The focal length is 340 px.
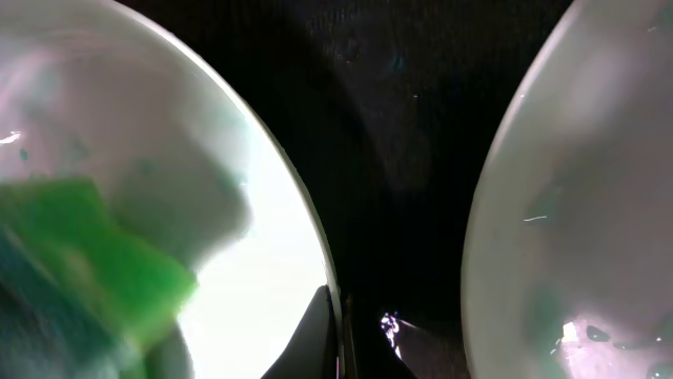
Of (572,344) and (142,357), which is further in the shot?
(142,357)

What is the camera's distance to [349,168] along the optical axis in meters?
0.10

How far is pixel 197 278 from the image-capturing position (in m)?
0.12

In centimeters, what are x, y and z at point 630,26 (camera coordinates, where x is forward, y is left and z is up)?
(6.8, -6.0, 3.3)

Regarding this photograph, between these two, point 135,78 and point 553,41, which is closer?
point 553,41

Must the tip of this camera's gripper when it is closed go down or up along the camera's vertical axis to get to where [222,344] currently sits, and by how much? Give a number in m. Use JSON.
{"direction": "down", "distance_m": 0.024}

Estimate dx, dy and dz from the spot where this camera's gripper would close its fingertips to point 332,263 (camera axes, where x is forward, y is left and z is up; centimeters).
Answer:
(0.5, 0.0, 1.3)

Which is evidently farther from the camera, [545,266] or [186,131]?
[186,131]

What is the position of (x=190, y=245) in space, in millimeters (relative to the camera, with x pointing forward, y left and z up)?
(122, 51, -21)

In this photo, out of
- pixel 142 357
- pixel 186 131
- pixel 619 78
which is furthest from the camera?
pixel 142 357

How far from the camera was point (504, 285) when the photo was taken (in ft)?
0.28

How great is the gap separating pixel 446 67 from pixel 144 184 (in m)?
0.11

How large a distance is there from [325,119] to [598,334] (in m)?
0.09

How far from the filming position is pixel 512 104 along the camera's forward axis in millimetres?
79

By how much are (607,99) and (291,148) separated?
0.255 feet

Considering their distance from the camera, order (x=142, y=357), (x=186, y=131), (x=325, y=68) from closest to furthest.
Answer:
(x=325, y=68) < (x=186, y=131) < (x=142, y=357)

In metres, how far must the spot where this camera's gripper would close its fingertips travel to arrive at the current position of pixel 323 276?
0.01

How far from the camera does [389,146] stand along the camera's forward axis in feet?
0.30

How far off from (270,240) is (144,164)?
0.181 ft

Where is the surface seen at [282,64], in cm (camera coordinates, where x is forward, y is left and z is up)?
(9.6, 1.4, 3.5)

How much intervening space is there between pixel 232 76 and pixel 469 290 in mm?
91

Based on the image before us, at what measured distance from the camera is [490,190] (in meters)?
0.08

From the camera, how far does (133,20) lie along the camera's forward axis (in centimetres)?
11.1

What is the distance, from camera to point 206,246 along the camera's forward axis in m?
0.12

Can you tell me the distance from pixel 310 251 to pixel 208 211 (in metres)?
0.04

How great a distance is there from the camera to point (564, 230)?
0.08 meters

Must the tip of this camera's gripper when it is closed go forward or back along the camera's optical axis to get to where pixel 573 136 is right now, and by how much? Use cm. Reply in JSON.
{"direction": "back", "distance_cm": 2.0}
